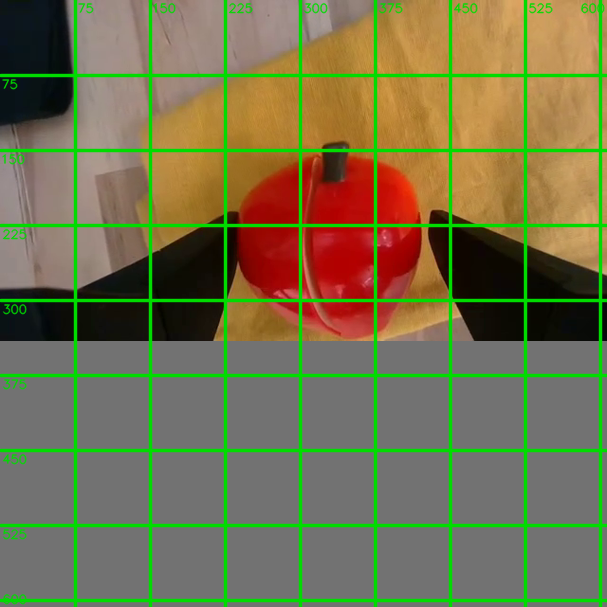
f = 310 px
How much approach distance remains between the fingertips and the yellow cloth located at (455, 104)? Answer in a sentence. Along where the gripper points, the separation between its tips and the yellow cloth located at (455, 104) is 0.7 inches.
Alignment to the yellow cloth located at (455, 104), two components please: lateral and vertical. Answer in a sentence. To face the yellow cloth located at (455, 104) head-on, the hand should translate 1.7 inches right and 1.5 inches up.
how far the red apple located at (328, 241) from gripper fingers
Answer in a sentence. Distance from the claw tips to the red apple located at (328, 241) is estimated at 1.1 inches.
